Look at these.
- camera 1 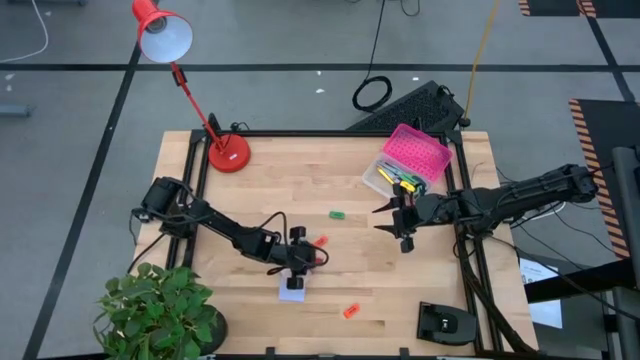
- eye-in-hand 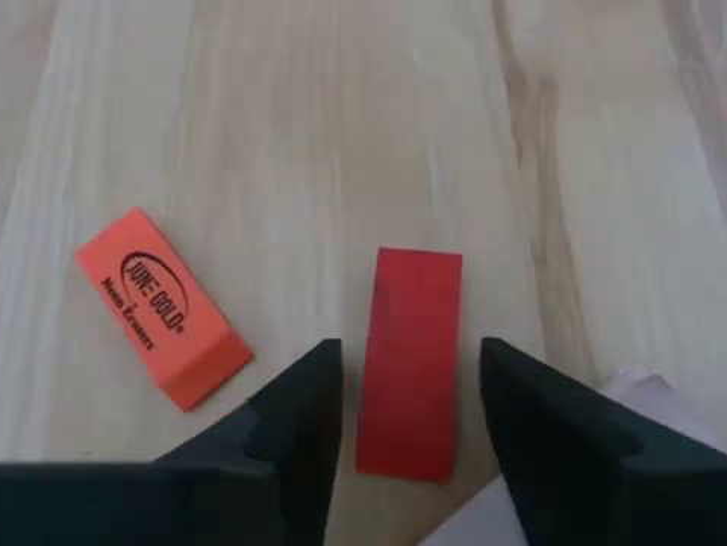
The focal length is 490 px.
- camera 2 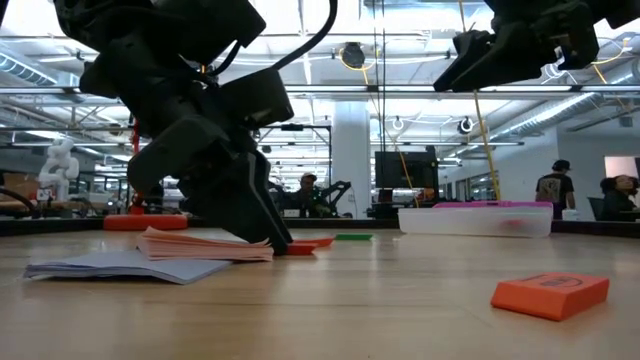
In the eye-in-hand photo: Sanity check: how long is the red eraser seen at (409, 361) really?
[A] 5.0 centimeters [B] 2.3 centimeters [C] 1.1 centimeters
[A]
